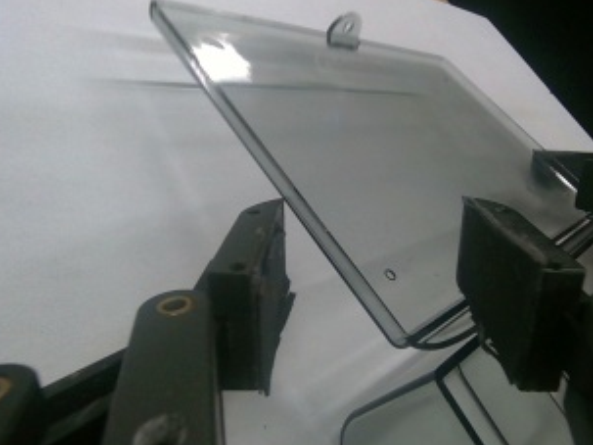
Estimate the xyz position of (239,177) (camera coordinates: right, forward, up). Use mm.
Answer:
(-19, 145, 15)

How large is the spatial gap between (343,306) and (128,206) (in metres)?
0.07

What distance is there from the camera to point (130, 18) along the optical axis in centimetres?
16.6

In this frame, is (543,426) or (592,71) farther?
(592,71)

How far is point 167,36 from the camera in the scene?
162 mm

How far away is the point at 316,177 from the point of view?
0.533ft

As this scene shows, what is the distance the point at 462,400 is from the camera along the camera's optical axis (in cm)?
13.5

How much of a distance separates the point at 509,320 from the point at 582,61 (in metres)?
0.63

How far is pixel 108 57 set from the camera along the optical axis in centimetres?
14.8

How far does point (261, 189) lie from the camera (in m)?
0.15

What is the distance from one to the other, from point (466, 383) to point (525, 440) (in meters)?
0.03

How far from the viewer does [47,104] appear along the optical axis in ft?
0.41

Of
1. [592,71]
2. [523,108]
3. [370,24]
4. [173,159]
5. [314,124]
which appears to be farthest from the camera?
[592,71]

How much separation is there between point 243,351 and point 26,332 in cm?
5.2

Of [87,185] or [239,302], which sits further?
[87,185]

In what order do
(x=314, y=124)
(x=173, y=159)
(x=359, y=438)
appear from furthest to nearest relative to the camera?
(x=314, y=124) > (x=173, y=159) > (x=359, y=438)

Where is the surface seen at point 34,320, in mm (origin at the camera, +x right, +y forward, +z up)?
(-55, 93, -21)

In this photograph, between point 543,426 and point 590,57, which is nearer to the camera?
point 543,426

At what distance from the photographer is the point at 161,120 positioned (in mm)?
144

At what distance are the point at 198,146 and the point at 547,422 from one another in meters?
0.16

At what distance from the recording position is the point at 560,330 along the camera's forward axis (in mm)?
62

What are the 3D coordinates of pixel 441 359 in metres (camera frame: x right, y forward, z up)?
(0.050, 0.141, -0.047)

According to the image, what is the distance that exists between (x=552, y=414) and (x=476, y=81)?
28.5 cm
